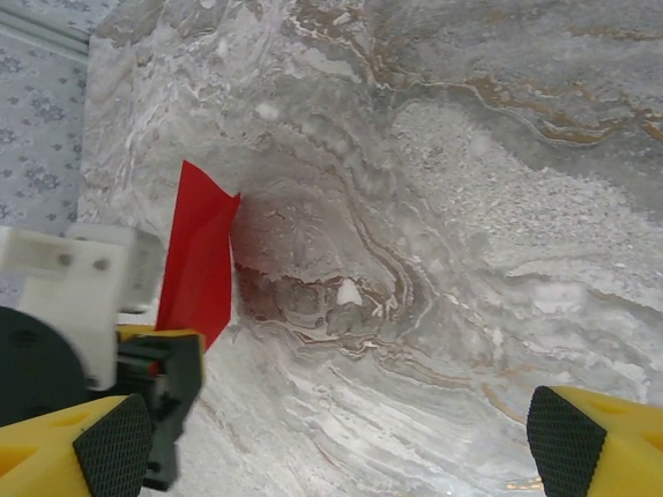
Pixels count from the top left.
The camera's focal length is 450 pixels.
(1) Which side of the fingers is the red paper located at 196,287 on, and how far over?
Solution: Left by 9.7 centimetres.
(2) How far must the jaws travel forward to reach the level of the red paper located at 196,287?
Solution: 20.6 centimetres.
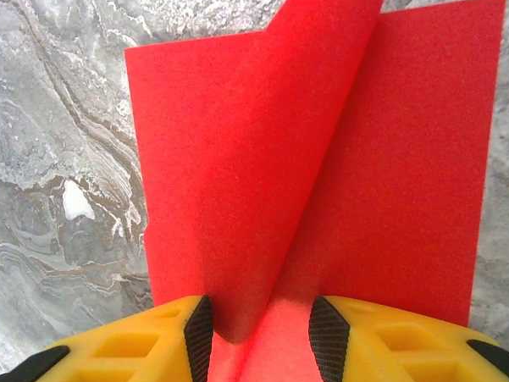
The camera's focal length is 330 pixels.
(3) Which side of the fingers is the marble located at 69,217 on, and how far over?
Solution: Left by 8.6 centimetres.
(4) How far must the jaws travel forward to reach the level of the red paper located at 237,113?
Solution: 1.7 centimetres.
